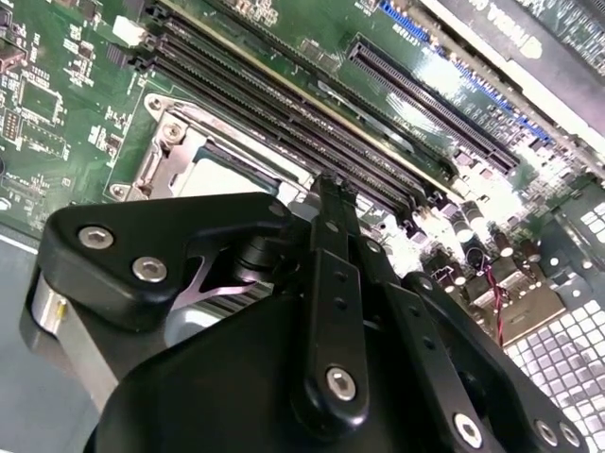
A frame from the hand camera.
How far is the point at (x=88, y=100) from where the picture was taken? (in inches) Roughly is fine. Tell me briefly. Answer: Around 7 inches.
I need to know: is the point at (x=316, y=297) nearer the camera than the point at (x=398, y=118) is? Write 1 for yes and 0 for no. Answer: 1
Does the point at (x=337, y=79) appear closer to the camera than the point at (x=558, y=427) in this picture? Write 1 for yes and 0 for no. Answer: 0
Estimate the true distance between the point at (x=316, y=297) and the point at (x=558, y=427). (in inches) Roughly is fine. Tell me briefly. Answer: Somewhere around 2 inches.
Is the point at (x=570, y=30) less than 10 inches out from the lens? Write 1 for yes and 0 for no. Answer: 1
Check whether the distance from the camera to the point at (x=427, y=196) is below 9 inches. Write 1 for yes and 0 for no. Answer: 1
